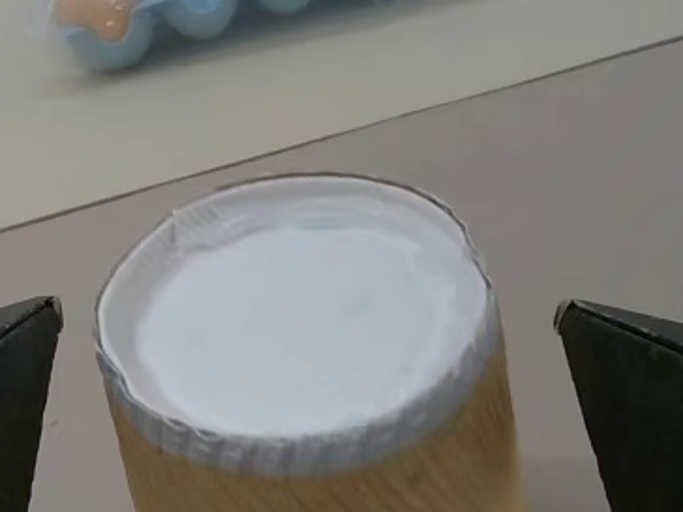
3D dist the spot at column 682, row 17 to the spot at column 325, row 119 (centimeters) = 16
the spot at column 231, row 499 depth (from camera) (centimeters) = 8
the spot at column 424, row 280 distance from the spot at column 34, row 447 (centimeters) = 5
